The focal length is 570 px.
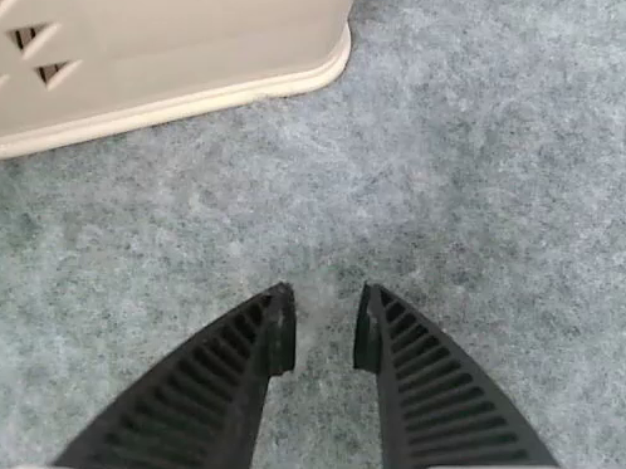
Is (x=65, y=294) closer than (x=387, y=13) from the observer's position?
Yes

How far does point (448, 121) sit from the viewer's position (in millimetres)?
176

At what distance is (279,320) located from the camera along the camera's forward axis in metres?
0.120

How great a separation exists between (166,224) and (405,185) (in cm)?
7.0

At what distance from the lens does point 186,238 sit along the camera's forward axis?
160 mm

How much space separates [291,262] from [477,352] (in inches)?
2.32

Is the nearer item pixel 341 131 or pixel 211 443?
pixel 211 443

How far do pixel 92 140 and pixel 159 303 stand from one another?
0.051 meters

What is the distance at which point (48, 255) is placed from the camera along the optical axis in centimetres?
15.5

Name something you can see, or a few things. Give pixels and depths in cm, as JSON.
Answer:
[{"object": "basket", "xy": [115, 10], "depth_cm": 11.7}]

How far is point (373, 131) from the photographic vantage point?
172 mm

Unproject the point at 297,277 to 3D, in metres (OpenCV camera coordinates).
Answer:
(-0.004, 0.012, 0.160)

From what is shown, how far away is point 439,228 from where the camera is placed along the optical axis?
168 mm

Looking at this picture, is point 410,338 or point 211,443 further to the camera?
point 410,338

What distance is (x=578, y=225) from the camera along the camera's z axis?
6.83 inches

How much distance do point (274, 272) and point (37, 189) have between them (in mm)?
68

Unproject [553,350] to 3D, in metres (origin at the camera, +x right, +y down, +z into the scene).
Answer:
(0.070, 0.034, 0.164)

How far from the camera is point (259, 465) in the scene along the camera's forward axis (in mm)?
148
